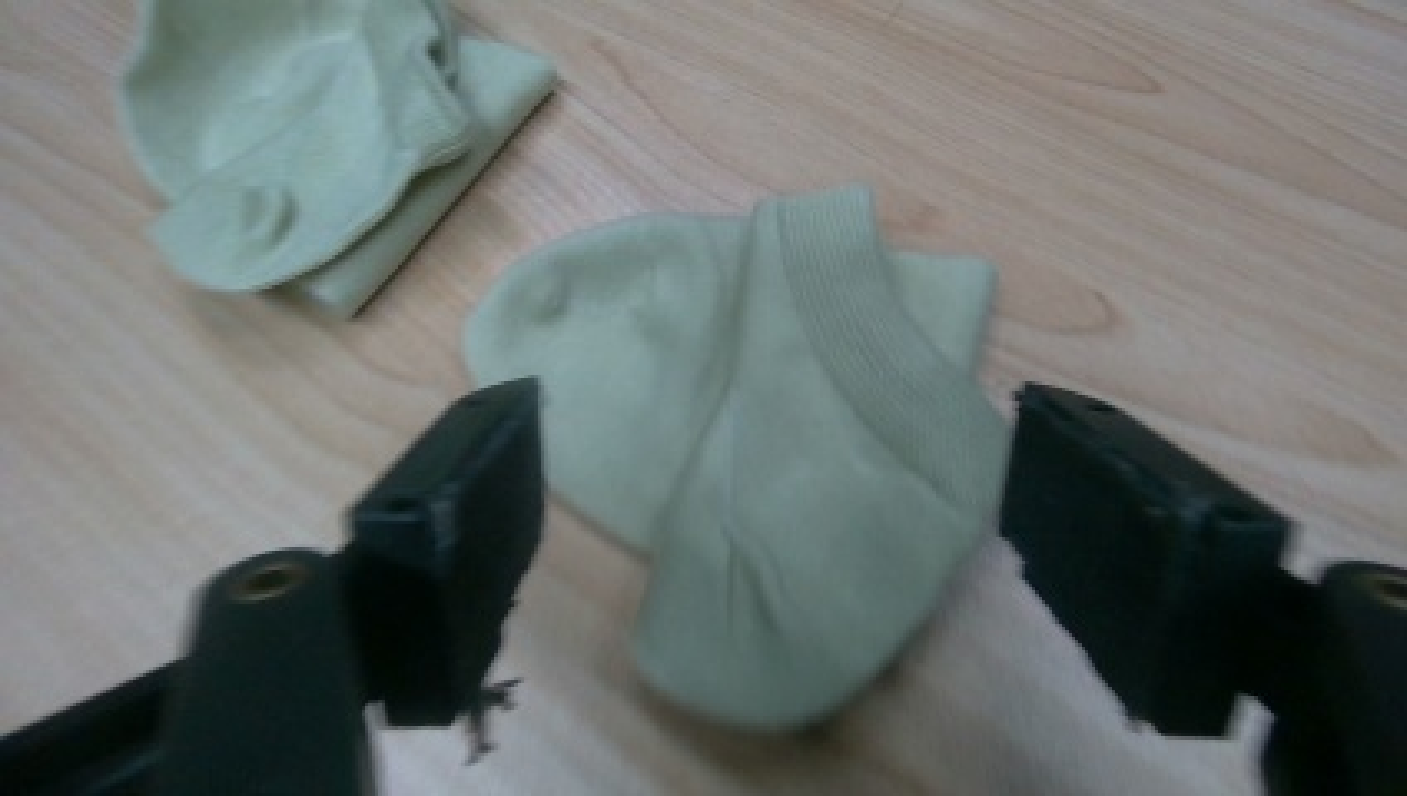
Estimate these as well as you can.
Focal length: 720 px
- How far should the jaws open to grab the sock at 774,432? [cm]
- 8.3 cm
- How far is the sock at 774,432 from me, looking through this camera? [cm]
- 12.8 cm
